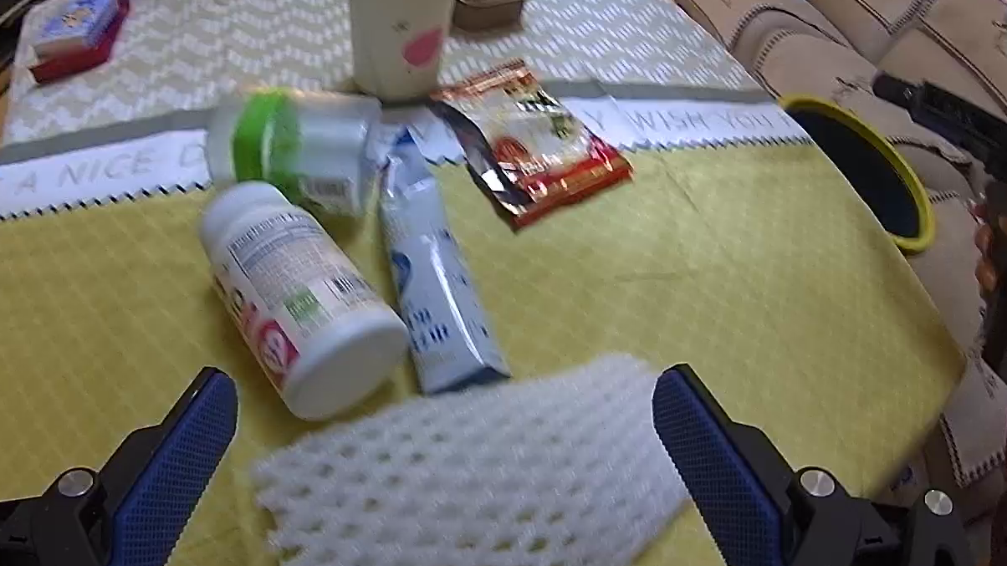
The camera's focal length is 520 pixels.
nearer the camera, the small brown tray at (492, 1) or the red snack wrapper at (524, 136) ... The red snack wrapper
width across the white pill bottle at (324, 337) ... 0.043m
